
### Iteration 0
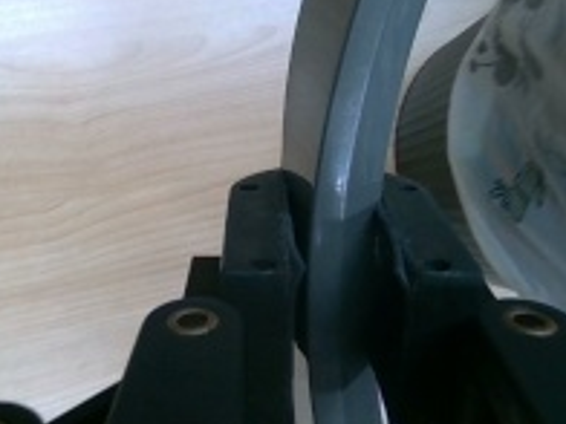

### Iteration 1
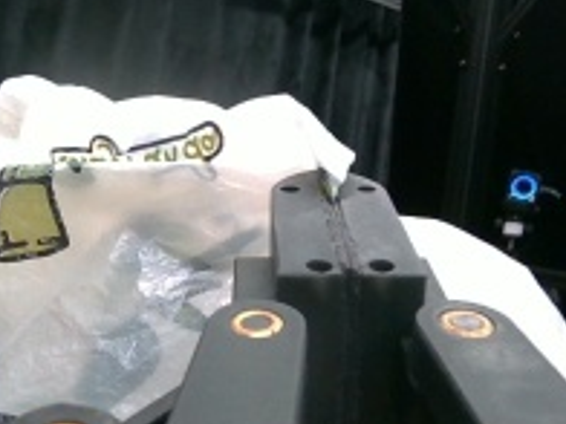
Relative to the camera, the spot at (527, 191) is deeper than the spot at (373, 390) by 1415 mm.
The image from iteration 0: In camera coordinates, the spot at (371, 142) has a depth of 88 mm.
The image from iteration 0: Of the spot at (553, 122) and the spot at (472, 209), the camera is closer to the spot at (553, 122).
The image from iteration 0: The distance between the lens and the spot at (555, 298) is 298 mm.
